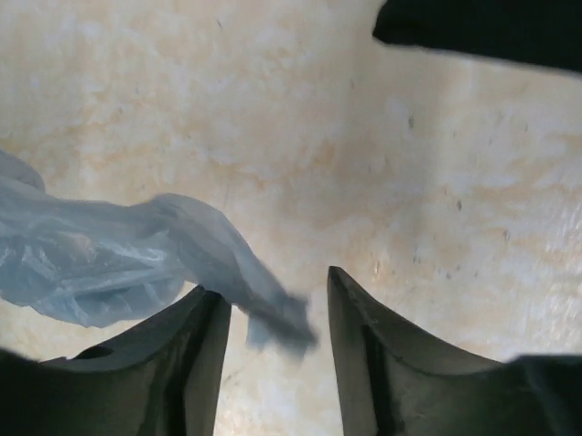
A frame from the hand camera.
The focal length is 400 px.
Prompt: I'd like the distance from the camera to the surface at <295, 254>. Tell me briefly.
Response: The surface at <295, 254> is at a depth of 10.9 in.

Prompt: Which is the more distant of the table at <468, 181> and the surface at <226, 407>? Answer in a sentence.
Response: Out of the table at <468, 181> and the surface at <226, 407>, the one further from the camera is the surface at <226, 407>.

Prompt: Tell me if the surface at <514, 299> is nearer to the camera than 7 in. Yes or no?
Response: no

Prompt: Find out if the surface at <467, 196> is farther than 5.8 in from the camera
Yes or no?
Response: yes

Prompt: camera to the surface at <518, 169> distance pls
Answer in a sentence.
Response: Looking through the camera, the surface at <518, 169> is about 8.4 in away.

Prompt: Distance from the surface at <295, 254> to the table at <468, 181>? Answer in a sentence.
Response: In the real scene, the table at <468, 181> and the surface at <295, 254> are separated by 4.7 in, point to point.

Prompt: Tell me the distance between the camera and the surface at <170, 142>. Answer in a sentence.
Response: In camera coordinates, the surface at <170, 142> has a depth of 12.4 in.

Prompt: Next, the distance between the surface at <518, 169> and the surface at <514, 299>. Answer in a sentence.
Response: From the surface at <518, 169> to the surface at <514, 299> it is 2.8 in.

